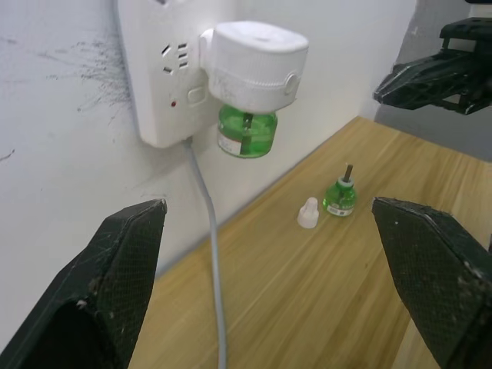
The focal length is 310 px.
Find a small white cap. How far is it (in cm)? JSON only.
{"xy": [308, 215], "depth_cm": 38.1}
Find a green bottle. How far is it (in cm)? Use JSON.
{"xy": [247, 134], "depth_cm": 19.5}
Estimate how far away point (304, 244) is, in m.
0.37
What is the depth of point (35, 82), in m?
0.17
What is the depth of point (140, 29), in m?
0.17
